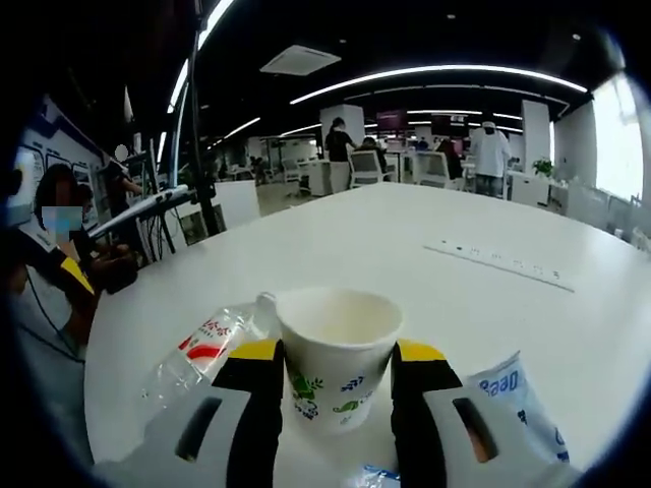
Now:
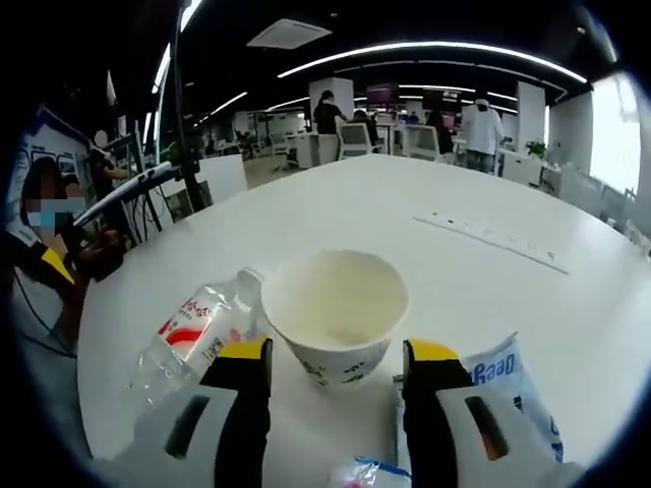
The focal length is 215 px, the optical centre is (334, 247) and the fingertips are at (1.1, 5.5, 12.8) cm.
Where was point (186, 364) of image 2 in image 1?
[205, 377]
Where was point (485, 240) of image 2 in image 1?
[492, 264]
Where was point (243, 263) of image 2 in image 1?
[259, 288]
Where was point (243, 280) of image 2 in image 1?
[261, 304]
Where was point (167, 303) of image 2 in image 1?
[185, 321]
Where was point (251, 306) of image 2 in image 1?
[267, 330]
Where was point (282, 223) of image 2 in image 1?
[295, 251]
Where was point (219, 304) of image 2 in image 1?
[238, 324]
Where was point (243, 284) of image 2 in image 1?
[261, 308]
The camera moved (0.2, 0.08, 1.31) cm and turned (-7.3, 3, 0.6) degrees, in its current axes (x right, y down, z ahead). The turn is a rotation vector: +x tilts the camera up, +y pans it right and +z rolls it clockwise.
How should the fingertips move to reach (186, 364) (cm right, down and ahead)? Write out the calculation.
In image 1: (205, 377)
Lens distortion: too large to triangulate
Estimated depth ≈ 9.3 cm
Right of the camera ≈ -9.0 cm
Down from the camera ≈ 7.1 cm
Offset = (right, down, depth) - fingertips = (-9.0, 7.1, 9.3) - (1.1, 5.5, 12.8) = (-10.1, 1.6, -3.5) cm
Would the fingertips close on that exact spot? no
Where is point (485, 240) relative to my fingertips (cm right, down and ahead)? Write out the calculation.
In image 1: (492, 264)
Lens distortion: too large to triangulate
Estimated depth ≈ 26.9 cm
Right of the camera ≈ 22.9 cm
Down from the camera ≈ -1.1 cm
Offset = (right, down, depth) - fingertips = (22.9, -1.1, 26.9) - (1.1, 5.5, 12.8) = (21.8, -6.6, 14.1) cm
Would the fingertips close on that exact spot? no
